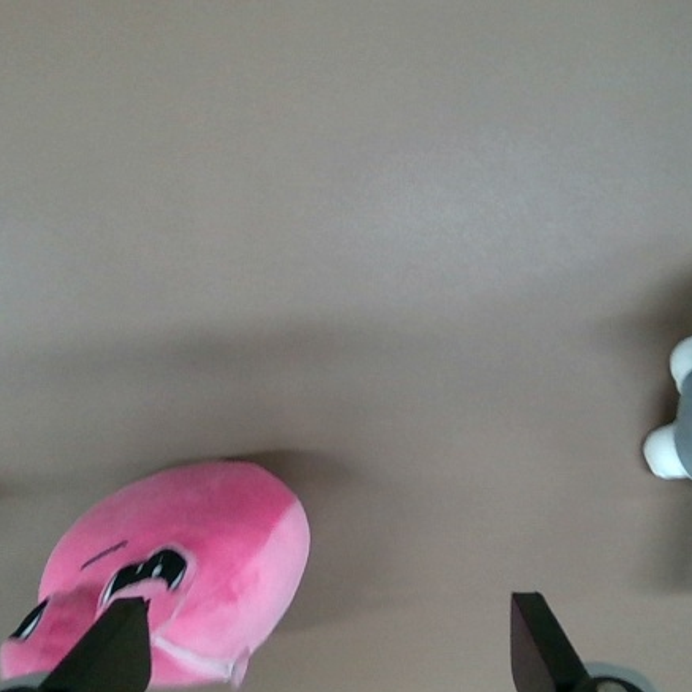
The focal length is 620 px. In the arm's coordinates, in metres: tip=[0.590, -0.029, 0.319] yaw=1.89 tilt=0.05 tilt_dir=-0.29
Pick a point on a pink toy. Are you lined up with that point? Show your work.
Pink toy: pixel (206, 542)
Going straight down, the gripper lands at: (365, 393)
Error right in the picture: about -0.094 m
Error up in the picture: about -0.067 m
Picture right, in the arm's axes = (cos(yaw), sin(yaw)) = (cos(1.89), sin(1.89)) = (-0.314, 0.949)
Picture up, in the arm's axes = (-sin(yaw), cos(yaw)) = (-0.949, -0.314)
Move = error right * picture right + error up * picture up = -0.094 * (-0.314, 0.949) + (-0.067) * (-0.949, -0.314) = (0.093, -0.068) m
New position = tip + move = (0.590, -0.029) + (0.093, -0.068) = (0.683, -0.097) m
Length of the move = sqrt(0.093^2 + (-0.068)^2) = 0.115 m
Lined up (within 0.02 m)? 0.115 >= 0.02, so no
